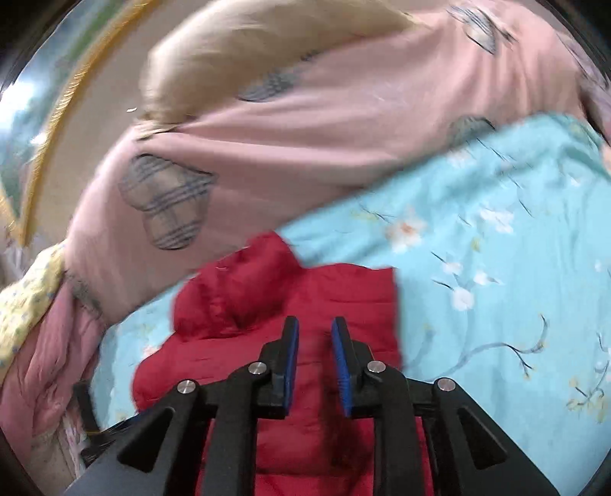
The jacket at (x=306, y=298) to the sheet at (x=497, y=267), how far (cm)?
Roughly 20.3 centimetres.
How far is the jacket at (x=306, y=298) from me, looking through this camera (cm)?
Roughly 24.3 centimetres.
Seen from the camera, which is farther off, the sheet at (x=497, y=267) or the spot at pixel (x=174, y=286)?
The spot at pixel (x=174, y=286).
